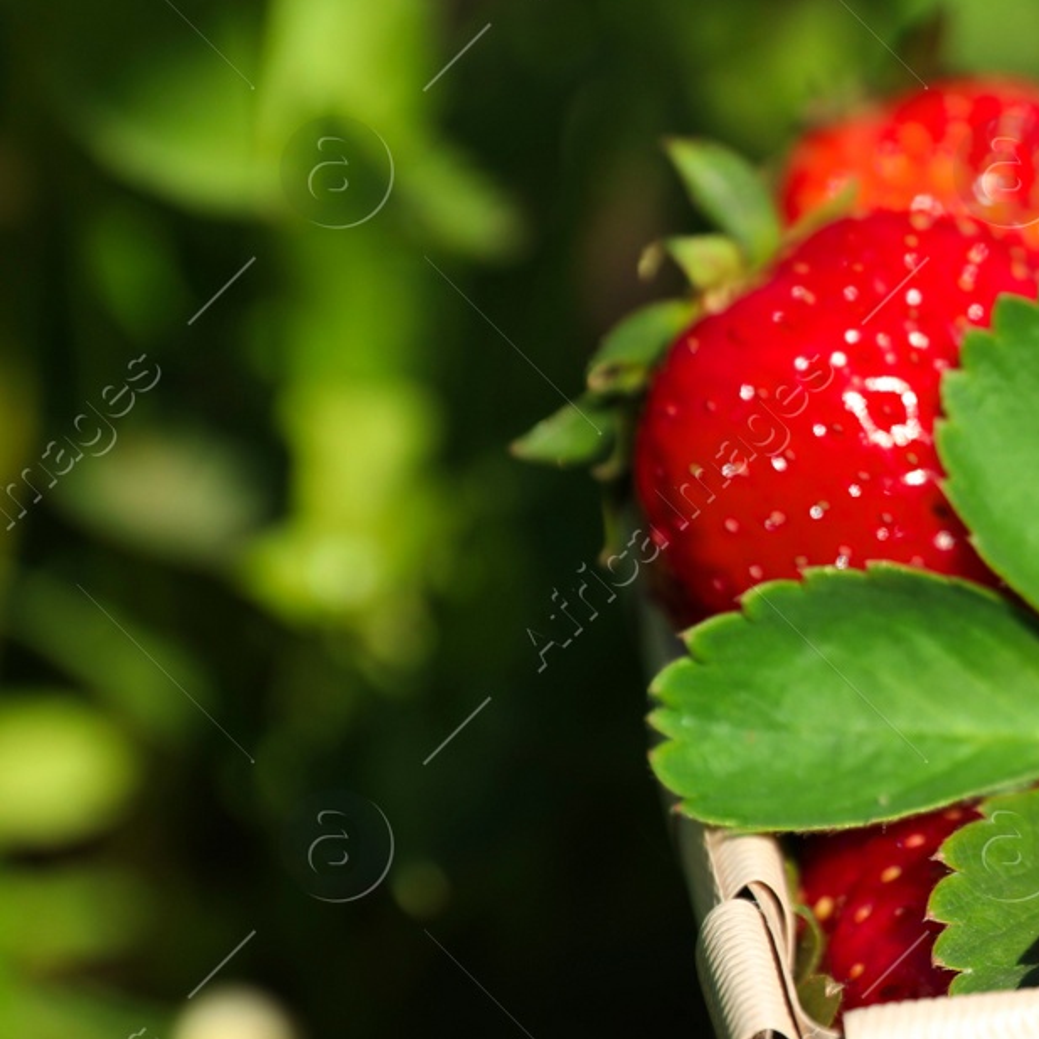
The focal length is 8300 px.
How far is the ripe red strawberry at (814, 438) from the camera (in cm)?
56.5
